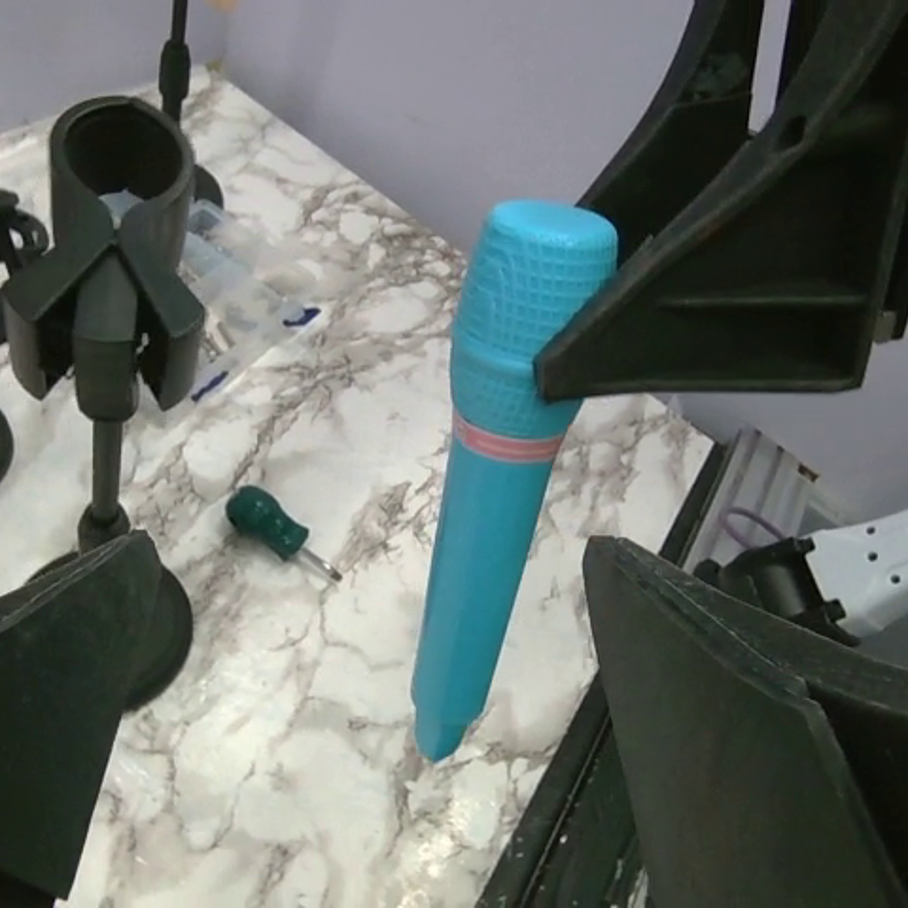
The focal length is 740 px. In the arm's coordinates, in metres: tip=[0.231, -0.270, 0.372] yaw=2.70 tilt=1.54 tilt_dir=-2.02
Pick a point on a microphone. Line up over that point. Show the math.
Microphone: pixel (541, 260)
Spot straight below the gripper: (194, 865)
Offset right in the picture ≈ 0.035 m
Offset up in the picture ≈ 0.080 m
Picture right, in the arm's axes = (cos(yaw), sin(yaw)) = (cos(2.70), sin(2.70)) = (-0.904, 0.427)
Picture up, in the arm's axes = (-sin(yaw), cos(yaw)) = (-0.427, -0.904)
Move = offset right × picture right + offset up × picture up = 0.035 × (-0.904, 0.427) + 0.080 × (-0.427, -0.904) = (-0.066, -0.057) m
Target = tip + move = (0.231, -0.270) + (-0.066, -0.057) = (0.165, -0.327) m
Distance to move = √((-0.066)² + (-0.057)²) = 0.087 m
Lined up to begin with (within 0.02 m)? 0.087 ≥ 0.02, so no
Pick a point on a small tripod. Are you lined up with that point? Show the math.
Small tripod: pixel (101, 313)
Spot straight below the gripper: (194, 865)
Offset right in the picture ≈ -0.071 m
Offset up in the picture ≈ 0.083 m
Picture right, in the arm's axes = (cos(yaw), sin(yaw)) = (cos(2.70), sin(2.70)) = (-0.904, 0.427)
Picture up, in the arm's axes = (-sin(yaw), cos(yaw)) = (-0.427, -0.904)
Move = offset right × picture right + offset up × picture up = -0.071 × (-0.904, 0.427) + 0.083 × (-0.427, -0.904) = (0.029, -0.105) m
Target = tip + move = (0.231, -0.270) + (0.029, -0.105) = (0.260, -0.375) m
Distance to move = √(0.029² + (-0.105)²) = 0.109 m
Lined up (within 0.02 m)? 0.109 ≥ 0.02, so no
